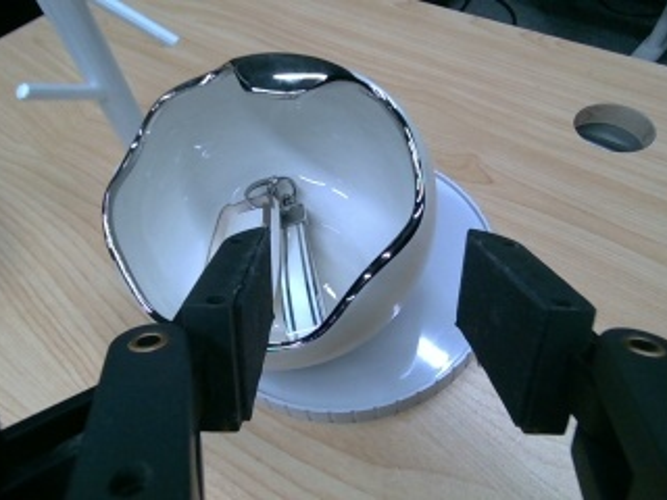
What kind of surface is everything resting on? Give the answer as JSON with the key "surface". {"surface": "light wood-grain table"}
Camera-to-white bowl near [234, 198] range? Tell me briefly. About 9.6 inches.
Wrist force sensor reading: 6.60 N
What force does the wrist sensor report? 6.60 N
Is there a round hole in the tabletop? Yes, there is a round hole in the tabletop.
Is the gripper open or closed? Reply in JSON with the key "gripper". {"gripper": "open"}
